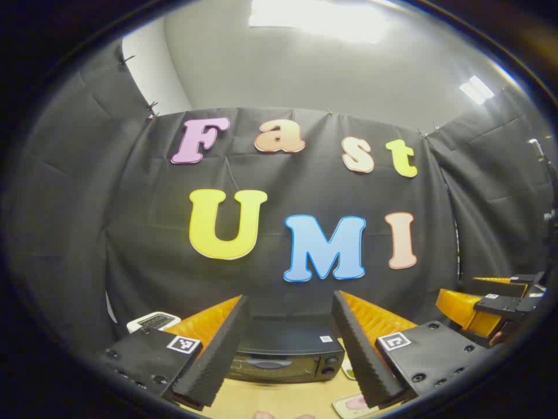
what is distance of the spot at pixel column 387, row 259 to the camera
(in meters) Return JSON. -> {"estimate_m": 0.724}
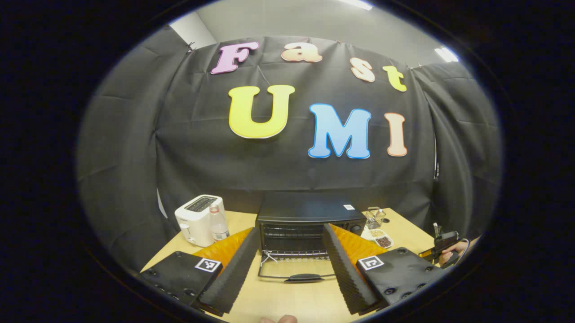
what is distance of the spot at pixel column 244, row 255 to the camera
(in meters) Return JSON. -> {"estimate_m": 0.089}
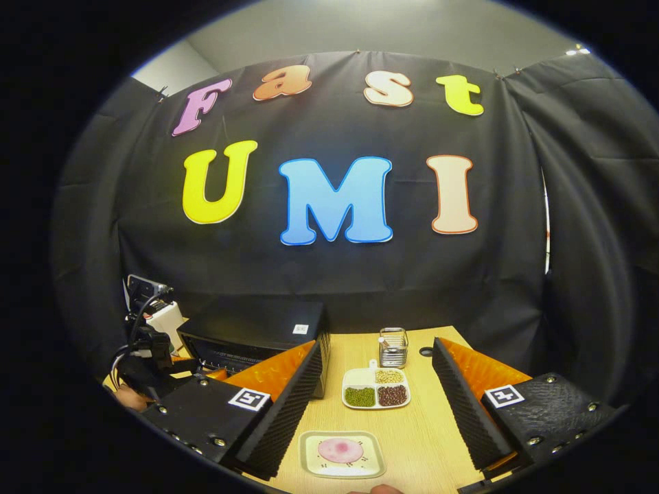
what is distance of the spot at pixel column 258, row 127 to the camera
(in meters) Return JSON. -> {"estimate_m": 0.645}
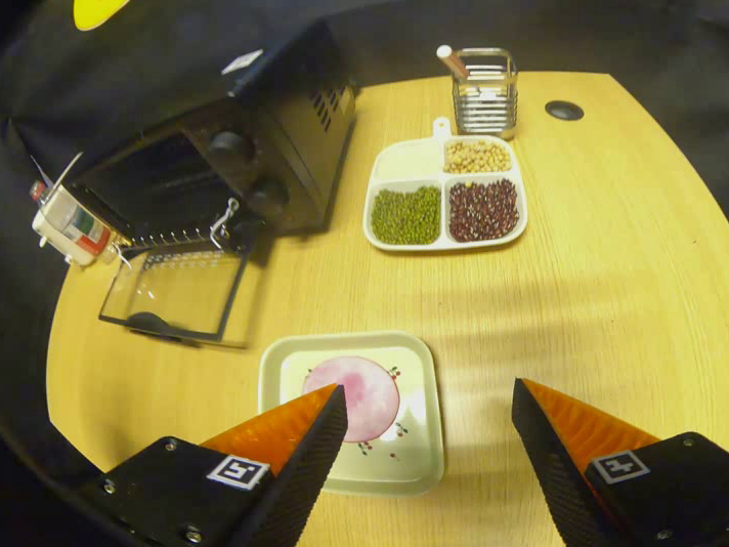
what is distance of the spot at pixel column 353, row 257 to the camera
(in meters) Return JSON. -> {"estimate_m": 0.312}
